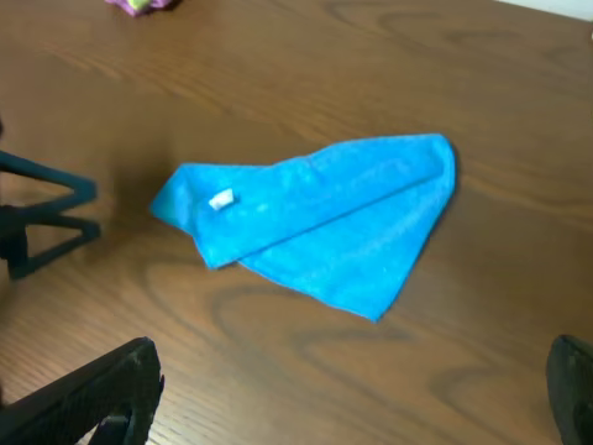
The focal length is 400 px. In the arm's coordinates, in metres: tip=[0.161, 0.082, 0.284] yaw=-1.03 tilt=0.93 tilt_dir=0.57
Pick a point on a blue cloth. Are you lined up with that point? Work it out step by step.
Blue cloth: at (324, 226)
Going straight down, the gripper lands at: (363, 419)
Gap right in the image ~ -0.040 m
Gap up in the image ~ 0.188 m
Image right, in the arm's axes = (cos(yaw), sin(yaw)) = (cos(-1.03), sin(-1.03)) = (0.515, -0.857)
Image up, in the arm's axes = (-sin(yaw), cos(yaw)) = (0.857, 0.515)
Move = gap right * image right + gap up * image up = -0.040 * (0.515, -0.857) + 0.188 * (0.857, 0.515) = (0.141, 0.131) m
New position = tip + move = (0.161, 0.082) + (0.141, 0.131) = (0.302, 0.213) m
Distance to move = sqrt(0.141**2 + 0.131**2) = 0.192 m
Lined up (within 0.02 m)? 0.192 >= 0.02, so no
